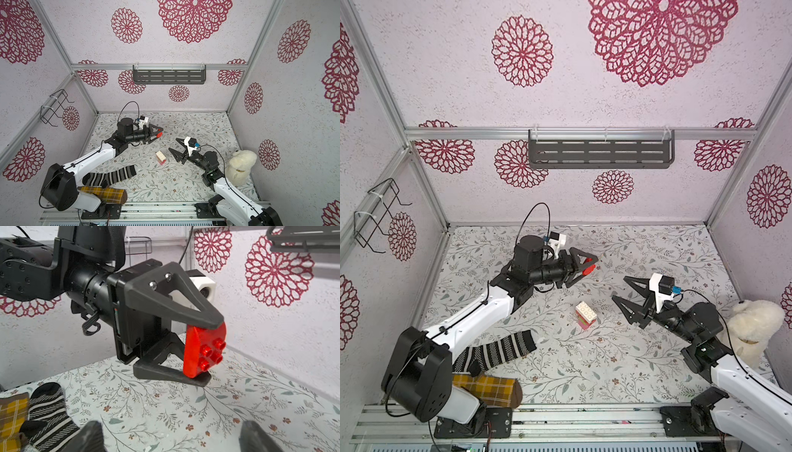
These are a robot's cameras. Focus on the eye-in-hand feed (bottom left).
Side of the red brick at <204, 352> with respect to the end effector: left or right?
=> right
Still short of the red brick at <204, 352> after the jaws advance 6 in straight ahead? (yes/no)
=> no
